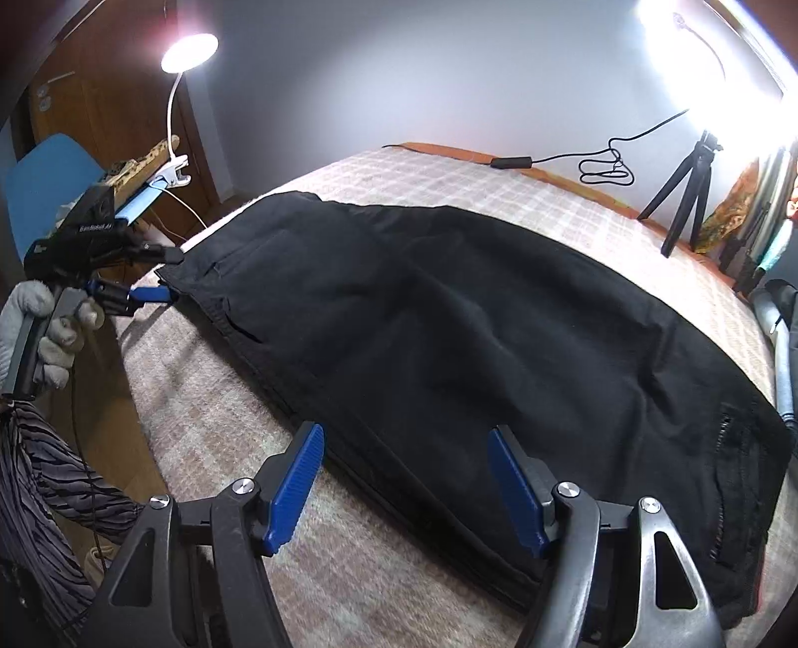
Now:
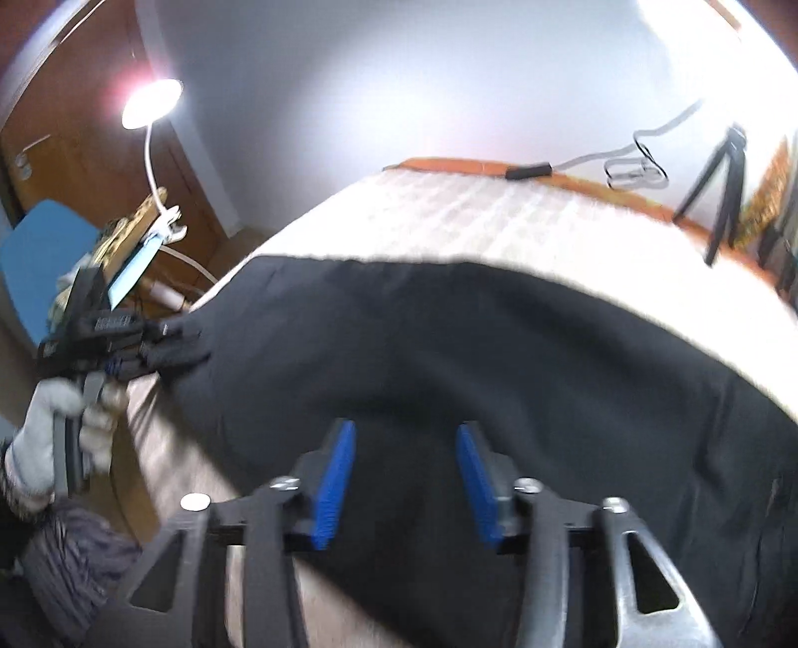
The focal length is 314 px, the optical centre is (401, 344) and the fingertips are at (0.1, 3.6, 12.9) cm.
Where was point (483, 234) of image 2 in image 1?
[463, 200]
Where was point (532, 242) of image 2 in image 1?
[504, 212]
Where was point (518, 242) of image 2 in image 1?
[492, 211]
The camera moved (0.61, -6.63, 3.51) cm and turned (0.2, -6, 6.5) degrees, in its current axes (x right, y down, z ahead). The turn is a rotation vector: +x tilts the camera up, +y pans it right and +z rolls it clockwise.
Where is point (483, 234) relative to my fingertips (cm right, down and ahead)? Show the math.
Match in image 1: (463, 200)
Lens distortion: too large to triangulate
Depth by eye ≈ 29.0 cm
Right of the camera ≈ 8.1 cm
Down from the camera ≈ -11.0 cm
Offset = (right, down, depth) − fingertips = (8.1, -11.0, 29.0) − (0.1, 3.6, 12.9) = (8.0, -14.6, 16.1) cm
Is that point where the fingertips would close? no
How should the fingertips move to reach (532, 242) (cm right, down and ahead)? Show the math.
Match in image 1: (504, 212)
Lens distortion: too large to triangulate
Depth by eye ≈ 27.0 cm
Right of the camera ≈ 12.5 cm
Down from the camera ≈ -9.8 cm
Offset = (right, down, depth) − fingertips = (12.5, -9.8, 27.0) − (0.1, 3.6, 12.9) = (12.4, -13.4, 14.1) cm
Is that point where the fingertips would close? no
